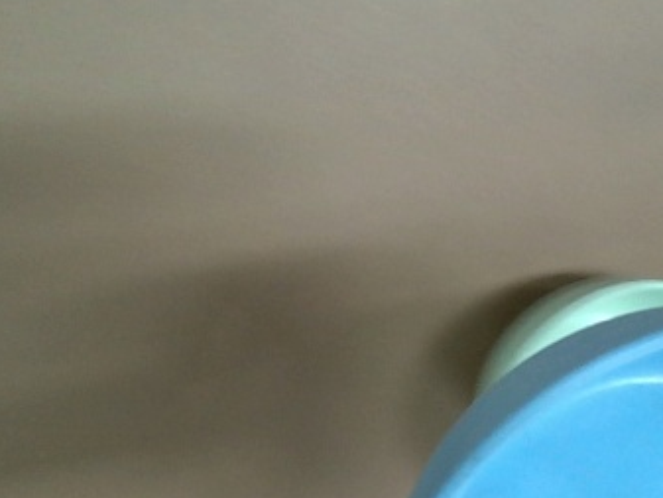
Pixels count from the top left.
1. The surface at x=479, y=441 and the surface at x=656, y=115: distance? I need it in millimetres. No need to be exact.
276 millimeters
2. What distance is the surface at x=469, y=186 from the camera at? I need it in millimetres. No need to be exact.
341 millimeters
3. i need the depth for the surface at x=301, y=148
I need it in millimetres. No need to be exact.
325 millimeters
4. How far off is the surface at x=248, y=359 from the surface at x=203, y=186? I need it in millimetres. No need to be exact.
78 millimeters
5. Which is closer to the camera if you compare the surface at x=479, y=441 and the surface at x=203, y=186?
The surface at x=479, y=441
6. distance the surface at x=469, y=186 and the surface at x=241, y=237
I need it in millimetres. No need to be exact.
102 millimeters
7. What's the camera's distance to the surface at x=241, y=237? I need it in millimetres. No need to be exact.
329 millimeters
8. Judge whether the surface at x=656, y=115 lies more than 770 millimeters away from the camera.
No
